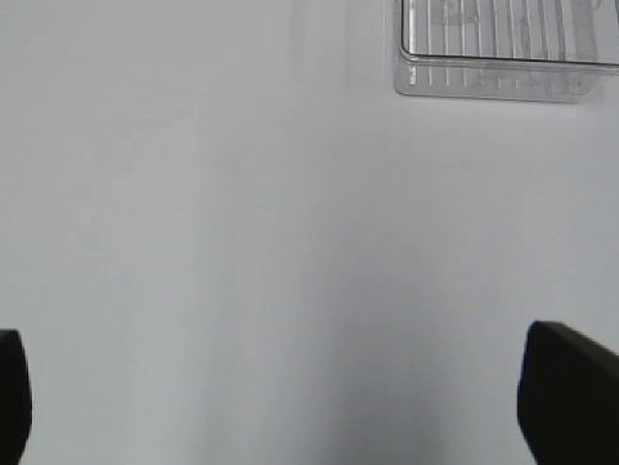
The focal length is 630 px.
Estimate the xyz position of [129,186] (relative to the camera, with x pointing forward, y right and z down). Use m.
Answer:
(0.381, -0.110, -0.028)

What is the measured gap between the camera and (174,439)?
0.336 metres

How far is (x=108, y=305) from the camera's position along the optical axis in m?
0.358

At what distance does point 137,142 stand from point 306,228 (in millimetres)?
120

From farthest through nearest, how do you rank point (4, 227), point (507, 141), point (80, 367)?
1. point (507, 141)
2. point (4, 227)
3. point (80, 367)

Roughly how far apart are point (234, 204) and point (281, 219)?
0.030 m

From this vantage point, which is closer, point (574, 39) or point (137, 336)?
point (137, 336)

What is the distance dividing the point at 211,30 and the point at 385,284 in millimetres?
204

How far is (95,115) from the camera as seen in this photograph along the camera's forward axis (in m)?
0.396

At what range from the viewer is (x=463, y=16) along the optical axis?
0.432 m

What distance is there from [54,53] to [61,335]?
18.7 centimetres

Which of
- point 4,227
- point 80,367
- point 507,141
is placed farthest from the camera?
point 507,141

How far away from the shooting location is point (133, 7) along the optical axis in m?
0.422

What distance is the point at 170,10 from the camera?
42.2 cm

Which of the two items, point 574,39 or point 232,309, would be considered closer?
point 232,309

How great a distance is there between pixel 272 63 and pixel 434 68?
0.345ft

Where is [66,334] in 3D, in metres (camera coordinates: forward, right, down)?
(0.351, -0.135, 0.057)

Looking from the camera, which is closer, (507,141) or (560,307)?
(560,307)

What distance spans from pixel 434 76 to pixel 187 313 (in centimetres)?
20.4

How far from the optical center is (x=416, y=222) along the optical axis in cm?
38.4

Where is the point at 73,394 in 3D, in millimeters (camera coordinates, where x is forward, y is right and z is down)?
(341, -126, 87)

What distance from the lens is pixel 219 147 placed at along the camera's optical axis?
39.3 centimetres

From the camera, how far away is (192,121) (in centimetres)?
39.7
